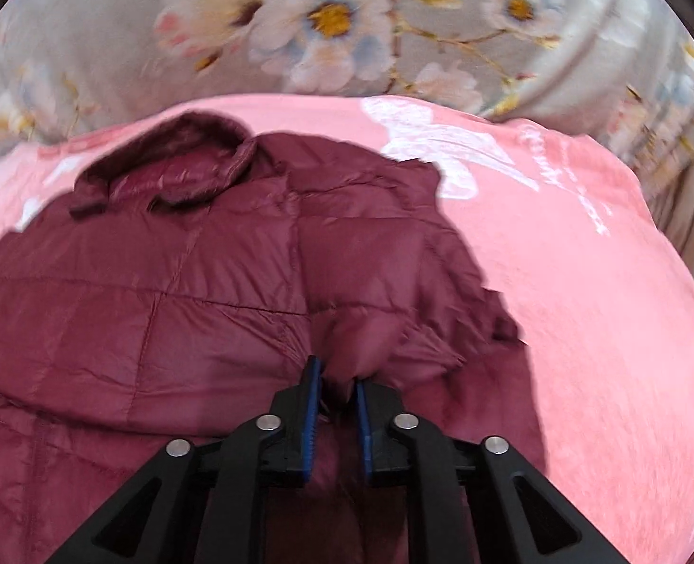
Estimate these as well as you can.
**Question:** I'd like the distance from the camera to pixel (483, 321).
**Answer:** About 12.6 centimeters from the camera.

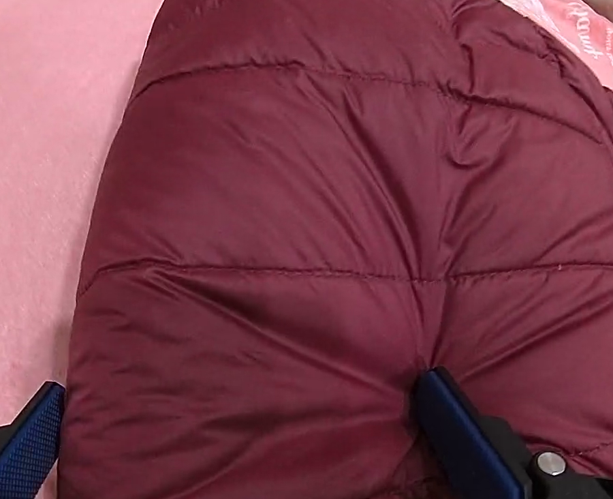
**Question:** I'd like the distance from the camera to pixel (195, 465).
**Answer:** About 8.0 centimeters from the camera.

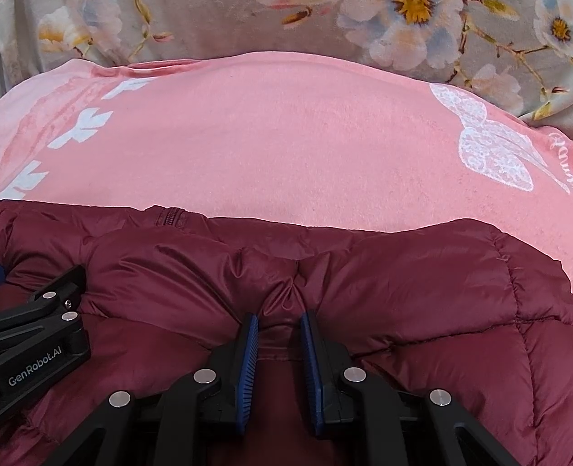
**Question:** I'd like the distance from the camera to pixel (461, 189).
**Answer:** About 22.1 centimeters from the camera.

